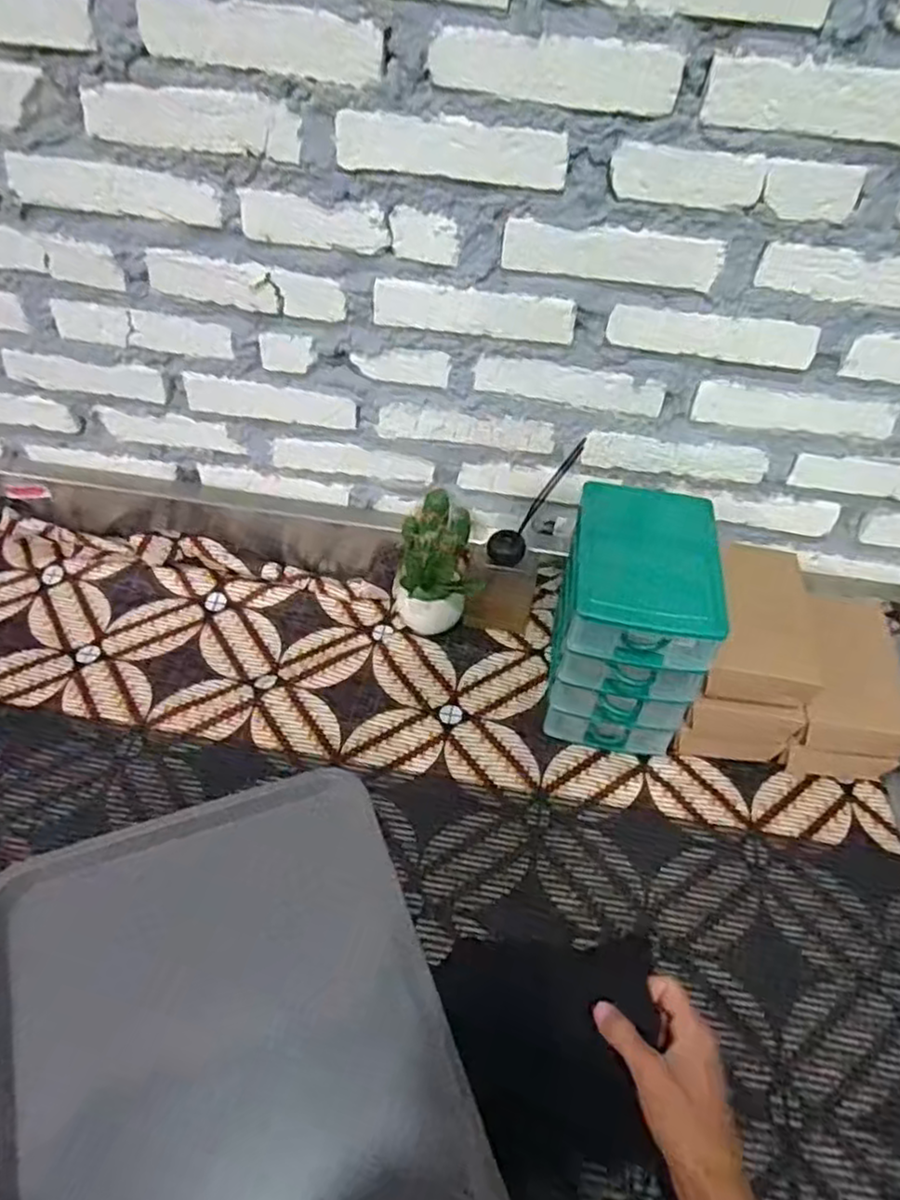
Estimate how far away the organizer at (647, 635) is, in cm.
72.5
